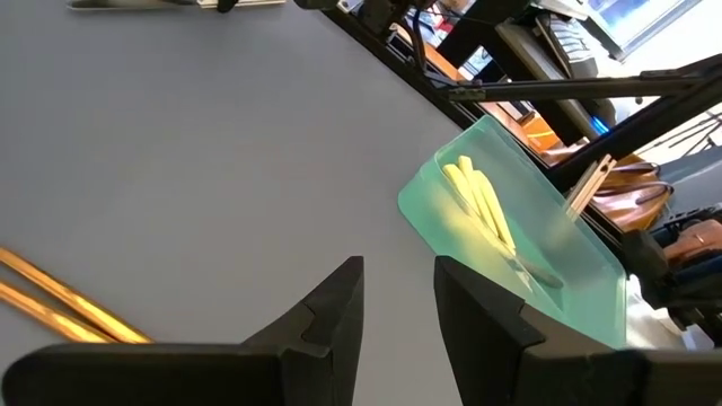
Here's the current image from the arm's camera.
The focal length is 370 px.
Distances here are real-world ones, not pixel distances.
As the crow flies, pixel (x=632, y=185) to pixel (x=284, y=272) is 134.9 centimetres.
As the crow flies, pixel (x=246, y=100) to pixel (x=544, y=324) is 32.2 centimetres.
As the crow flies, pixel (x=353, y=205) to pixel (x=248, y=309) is 13.8 centimetres.
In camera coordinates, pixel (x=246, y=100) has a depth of 33.1 centimetres.
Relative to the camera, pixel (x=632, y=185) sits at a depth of 121.2 centimetres.
